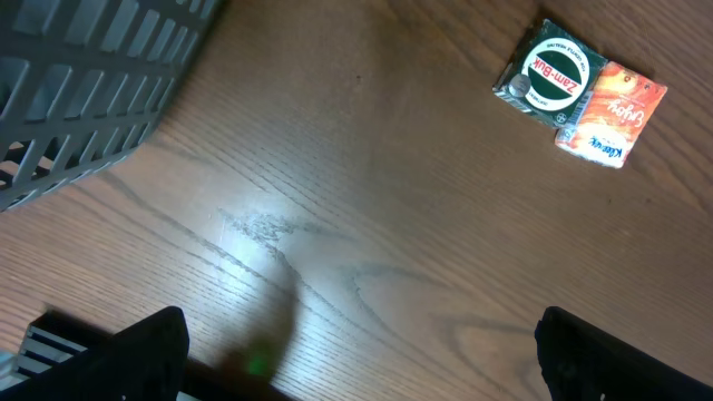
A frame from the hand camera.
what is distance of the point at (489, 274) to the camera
35 centimetres
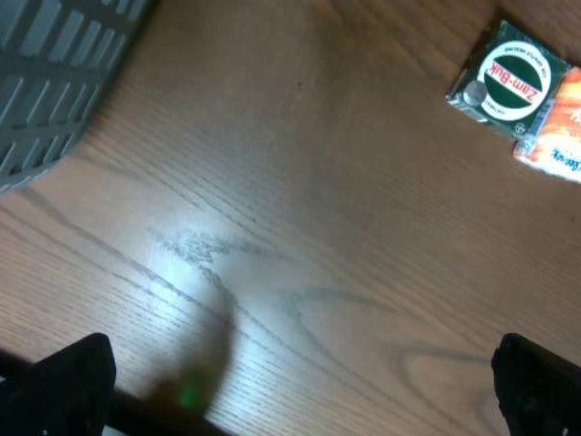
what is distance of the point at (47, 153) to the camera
26 centimetres
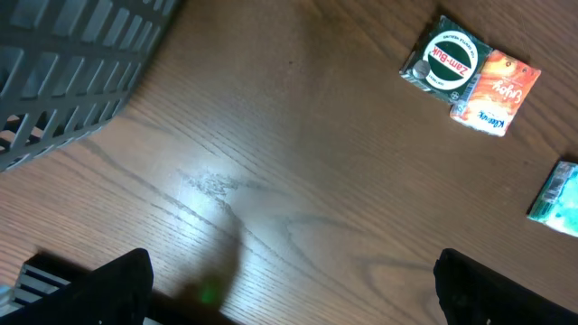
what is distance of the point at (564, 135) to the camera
33 centimetres
